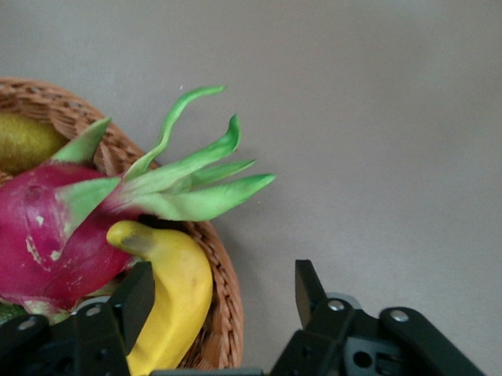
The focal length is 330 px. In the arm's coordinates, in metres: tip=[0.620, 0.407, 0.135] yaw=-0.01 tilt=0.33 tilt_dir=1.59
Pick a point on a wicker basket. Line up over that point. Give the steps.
Wicker basket: pixel (216, 348)
Where the gripper would land: (231, 279)
Offset right in the picture ≈ -0.012 m
Offset up in the picture ≈ -0.050 m
Picture right, in the arm's axes = (cos(yaw), sin(yaw)) = (cos(-0.01), sin(-0.01)) = (1.000, -0.010)
Picture up, in the arm's axes = (-sin(yaw), cos(yaw)) = (0.010, 1.000)
Move = offset right × picture right + offset up × picture up = -0.012 × (1.000, -0.010) + (-0.050) × (0.010, 1.000) = (-0.013, -0.050) m
New position = tip + move = (0.620, 0.407) + (-0.013, -0.050) = (0.607, 0.357) m
Distance to move = √((-0.013)² + (-0.050)²) = 0.052 m
Lined up already (within 0.02 m)? 0.052 ≥ 0.02, so no
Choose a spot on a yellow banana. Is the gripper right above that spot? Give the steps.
Yellow banana: pixel (179, 262)
Where the gripper would land: (231, 279)
Offset right in the picture ≈ -0.032 m
Offset up in the picture ≈ 0.014 m
Picture right, in the arm's axes = (cos(yaw), sin(yaw)) = (cos(-0.01), sin(-0.01)) = (1.000, -0.010)
Picture up, in the arm's axes = (-sin(yaw), cos(yaw)) = (0.010, 1.000)
Move = offset right × picture right + offset up × picture up = -0.032 × (1.000, -0.010) + 0.014 × (0.010, 1.000) = (-0.032, 0.014) m
New position = tip + move = (0.620, 0.407) + (-0.032, 0.014) = (0.588, 0.421) m
Distance to move = √((-0.032)² + 0.014²) = 0.035 m
Lined up (within 0.02 m)? 0.035 ≥ 0.02, so no
